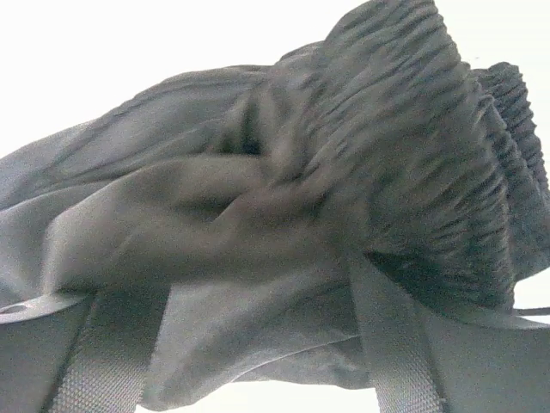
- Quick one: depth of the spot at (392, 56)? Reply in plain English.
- It's 9.4 cm away.
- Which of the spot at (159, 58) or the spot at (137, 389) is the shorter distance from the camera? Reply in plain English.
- The spot at (137, 389), I think.
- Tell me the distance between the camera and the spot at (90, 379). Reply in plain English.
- It's about 8.3 cm away.
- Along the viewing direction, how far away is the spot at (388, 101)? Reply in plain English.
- Roughly 9.5 cm.
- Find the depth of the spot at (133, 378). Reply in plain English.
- Looks like 10.7 cm.
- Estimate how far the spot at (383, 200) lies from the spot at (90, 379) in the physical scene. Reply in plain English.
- Around 9.4 cm, point to point.
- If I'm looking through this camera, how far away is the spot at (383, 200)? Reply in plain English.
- That's 10.5 cm.
